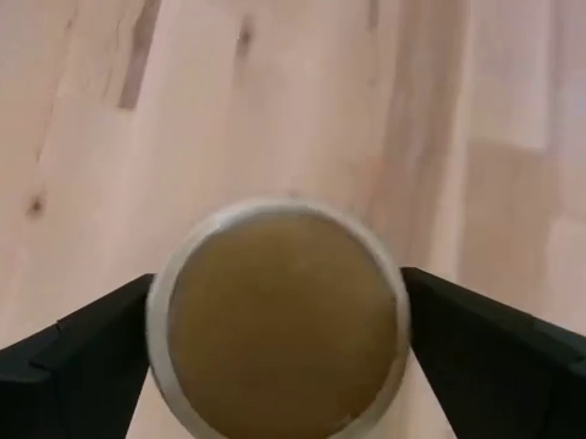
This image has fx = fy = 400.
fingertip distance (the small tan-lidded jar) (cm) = 1.9
